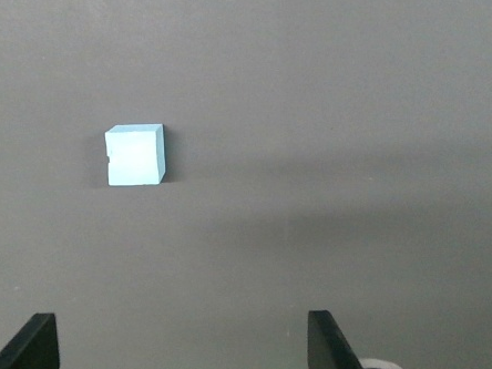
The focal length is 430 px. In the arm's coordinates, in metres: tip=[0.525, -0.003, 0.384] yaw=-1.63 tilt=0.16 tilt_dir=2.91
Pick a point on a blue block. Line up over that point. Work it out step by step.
Blue block: at (135, 145)
Spot straight below the gripper: (211, 151)
Error right in the picture ≈ -0.083 m
Error up in the picture ≈ 0.020 m
Picture right, in the arm's axes = (cos(yaw), sin(yaw)) = (cos(-1.63), sin(-1.63)) = (-0.059, -0.998)
Picture up, in the arm's axes = (-sin(yaw), cos(yaw)) = (0.998, -0.059)
Move = error right * picture right + error up * picture up = -0.083 * (-0.059, -0.998) + 0.020 * (0.998, -0.059) = (0.025, 0.082) m
Goal = tip + move = (0.525, -0.003) + (0.025, 0.082) = (0.550, 0.079) m
Distance to move = sqrt(0.025^2 + 0.082^2) = 0.086 m
Lined up before the move (within 0.02 m)? 0.086 >= 0.02, so no
